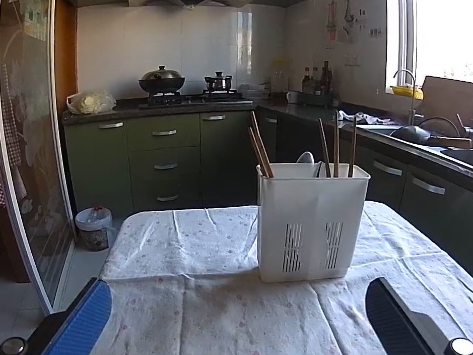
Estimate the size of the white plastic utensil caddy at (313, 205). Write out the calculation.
True span ~ 16.2 cm
Edges: (313, 164), (313, 279)
Apparent span = 279 - 164 = 115 px
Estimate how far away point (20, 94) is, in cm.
104.4
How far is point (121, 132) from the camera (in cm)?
178.3
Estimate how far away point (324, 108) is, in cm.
185.6
